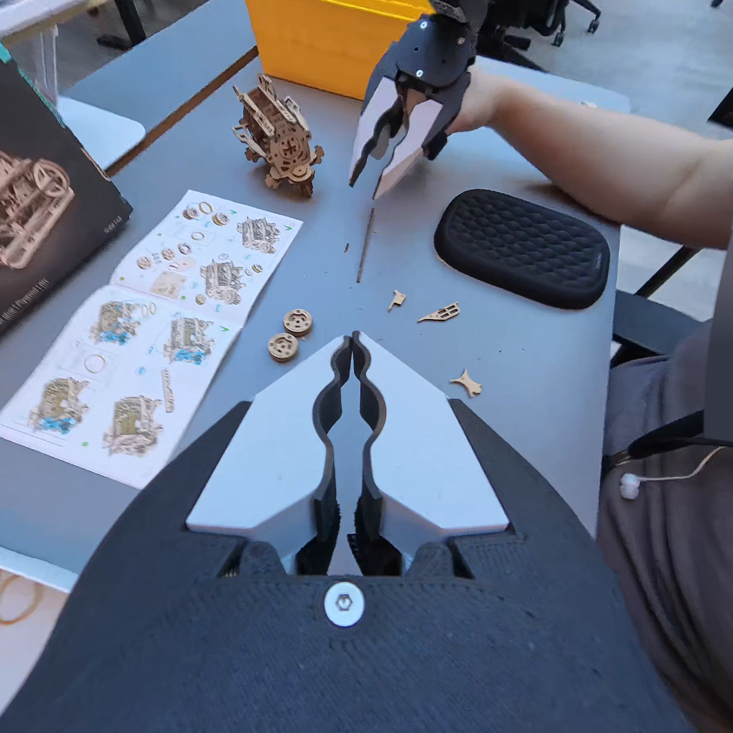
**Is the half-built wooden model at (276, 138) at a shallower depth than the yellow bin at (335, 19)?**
Yes

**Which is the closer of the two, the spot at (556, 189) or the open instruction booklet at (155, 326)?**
The open instruction booklet at (155, 326)

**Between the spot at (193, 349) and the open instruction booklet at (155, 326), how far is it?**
4.4 centimeters

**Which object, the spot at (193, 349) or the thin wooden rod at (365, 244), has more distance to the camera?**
The thin wooden rod at (365, 244)

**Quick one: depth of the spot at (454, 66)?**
32.1 centimeters

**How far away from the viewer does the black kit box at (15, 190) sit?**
26.6 centimeters

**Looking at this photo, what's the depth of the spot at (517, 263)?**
35.4 centimeters

